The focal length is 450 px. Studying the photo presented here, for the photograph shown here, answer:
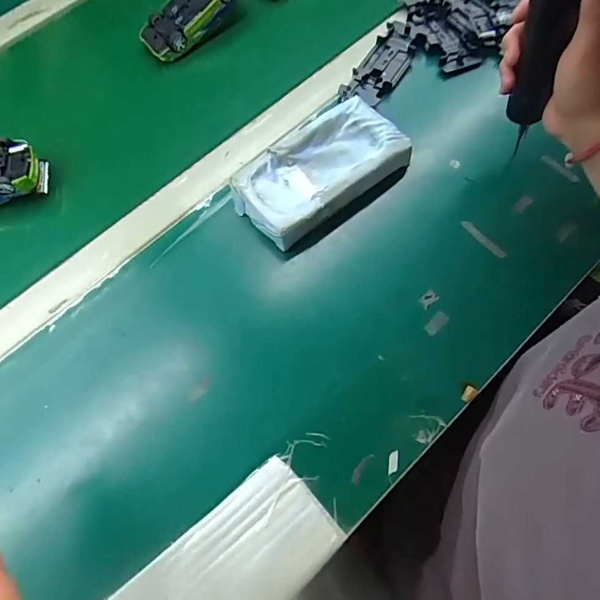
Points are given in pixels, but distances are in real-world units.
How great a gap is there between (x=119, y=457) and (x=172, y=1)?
1.859 ft

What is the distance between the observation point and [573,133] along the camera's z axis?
1.171 ft

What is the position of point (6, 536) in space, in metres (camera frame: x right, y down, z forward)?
(-0.344, 0.277, 0.523)

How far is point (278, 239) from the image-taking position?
39.8 cm

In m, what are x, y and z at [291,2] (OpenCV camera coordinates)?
(-0.010, -0.375, 0.564)

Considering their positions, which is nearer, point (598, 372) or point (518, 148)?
point (598, 372)

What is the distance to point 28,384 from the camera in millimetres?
542

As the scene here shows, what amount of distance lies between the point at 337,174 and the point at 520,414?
26.1 centimetres

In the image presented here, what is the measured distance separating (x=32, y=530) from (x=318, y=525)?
410mm

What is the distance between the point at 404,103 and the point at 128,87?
0.33 meters

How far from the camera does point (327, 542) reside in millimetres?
327

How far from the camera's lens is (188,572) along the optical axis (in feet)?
1.06

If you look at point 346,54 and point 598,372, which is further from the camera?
point 346,54

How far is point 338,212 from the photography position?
0.42m

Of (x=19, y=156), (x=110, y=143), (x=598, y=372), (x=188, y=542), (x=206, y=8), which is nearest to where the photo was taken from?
(x=598, y=372)

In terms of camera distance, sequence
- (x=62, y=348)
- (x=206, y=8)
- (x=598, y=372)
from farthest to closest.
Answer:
1. (x=62, y=348)
2. (x=206, y=8)
3. (x=598, y=372)

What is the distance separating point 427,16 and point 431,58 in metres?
0.06

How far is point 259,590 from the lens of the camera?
321 mm

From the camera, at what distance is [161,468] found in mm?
618

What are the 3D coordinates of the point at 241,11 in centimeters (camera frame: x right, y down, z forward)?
(-6.9, -34.0, 52.7)

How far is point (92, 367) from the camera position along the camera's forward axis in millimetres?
572

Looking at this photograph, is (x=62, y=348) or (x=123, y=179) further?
(x=123, y=179)

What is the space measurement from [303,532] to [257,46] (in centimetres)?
56.0
